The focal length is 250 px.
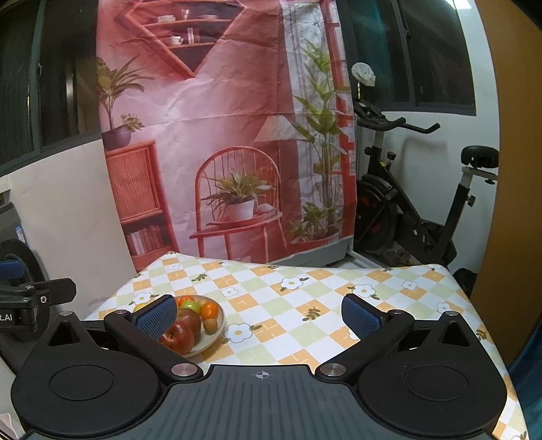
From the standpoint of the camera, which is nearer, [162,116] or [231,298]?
[231,298]

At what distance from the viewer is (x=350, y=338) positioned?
16.57 inches

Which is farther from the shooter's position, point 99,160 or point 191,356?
point 99,160

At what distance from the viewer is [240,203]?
44.37 inches

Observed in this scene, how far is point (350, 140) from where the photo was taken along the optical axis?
1.268 m

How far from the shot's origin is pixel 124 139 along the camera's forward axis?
82.0 cm

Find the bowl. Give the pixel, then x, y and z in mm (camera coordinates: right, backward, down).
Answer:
[212, 338], at (-87, -438, 191)

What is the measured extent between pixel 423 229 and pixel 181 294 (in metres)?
1.035

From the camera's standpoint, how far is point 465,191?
0.839 meters

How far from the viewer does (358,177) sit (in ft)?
4.723

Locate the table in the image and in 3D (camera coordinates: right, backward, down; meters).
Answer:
[305, 305], at (0.100, -0.533, 0.150)

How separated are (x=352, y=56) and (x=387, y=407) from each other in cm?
224.2

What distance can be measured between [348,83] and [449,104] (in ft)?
2.133

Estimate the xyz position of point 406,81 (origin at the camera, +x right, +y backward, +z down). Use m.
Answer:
(1.002, -1.267, -1.057)

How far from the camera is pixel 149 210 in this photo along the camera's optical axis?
3.129ft

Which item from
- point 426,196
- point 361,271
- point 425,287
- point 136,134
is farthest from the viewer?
point 426,196

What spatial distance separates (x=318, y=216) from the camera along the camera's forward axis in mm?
1342

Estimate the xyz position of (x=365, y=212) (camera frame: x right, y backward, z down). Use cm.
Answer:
(65.0, -145.8, -14.6)

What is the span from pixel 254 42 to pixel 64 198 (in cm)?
120.0
